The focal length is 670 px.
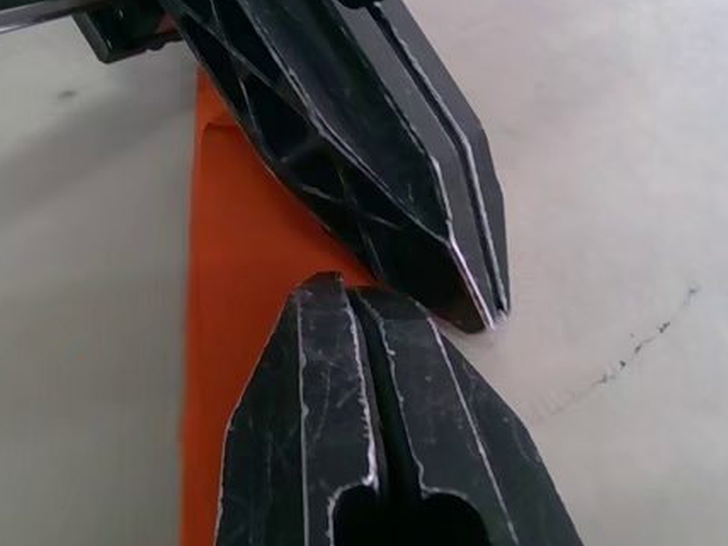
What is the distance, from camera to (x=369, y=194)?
9.7 cm

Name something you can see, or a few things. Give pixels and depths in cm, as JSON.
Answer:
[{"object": "paper", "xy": [244, 227], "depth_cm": 10.5}]

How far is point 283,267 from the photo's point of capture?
0.337 ft

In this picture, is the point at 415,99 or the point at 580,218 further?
the point at 580,218

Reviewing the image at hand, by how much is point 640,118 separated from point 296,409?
110 mm

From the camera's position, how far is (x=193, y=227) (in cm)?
10.5

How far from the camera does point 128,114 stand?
0.113 m

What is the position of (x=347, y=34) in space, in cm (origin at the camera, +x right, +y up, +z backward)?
(-0.2, 3.4, -9.2)

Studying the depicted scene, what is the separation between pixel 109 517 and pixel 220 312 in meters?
0.031

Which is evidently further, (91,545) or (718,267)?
(718,267)

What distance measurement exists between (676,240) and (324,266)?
0.066 m

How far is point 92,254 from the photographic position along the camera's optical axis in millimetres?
99

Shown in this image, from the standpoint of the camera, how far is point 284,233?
0.349ft

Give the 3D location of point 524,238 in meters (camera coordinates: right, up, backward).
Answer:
(0.028, 0.006, -0.118)

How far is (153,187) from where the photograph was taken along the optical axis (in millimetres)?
107

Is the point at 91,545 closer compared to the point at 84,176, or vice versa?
the point at 91,545

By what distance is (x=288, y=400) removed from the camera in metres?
0.067

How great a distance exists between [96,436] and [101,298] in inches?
0.81
